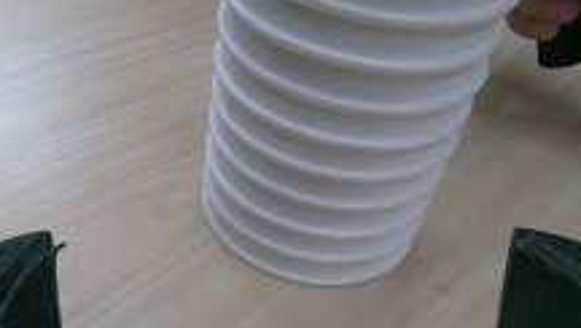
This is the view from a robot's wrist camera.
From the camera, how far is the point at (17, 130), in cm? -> 25.6 cm
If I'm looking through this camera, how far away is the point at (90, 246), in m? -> 0.212 m
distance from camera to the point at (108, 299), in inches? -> 7.7 in
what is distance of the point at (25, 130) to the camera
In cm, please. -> 25.7 cm
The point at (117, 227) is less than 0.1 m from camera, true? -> no
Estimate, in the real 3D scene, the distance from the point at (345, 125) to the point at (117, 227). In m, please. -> 0.102 m
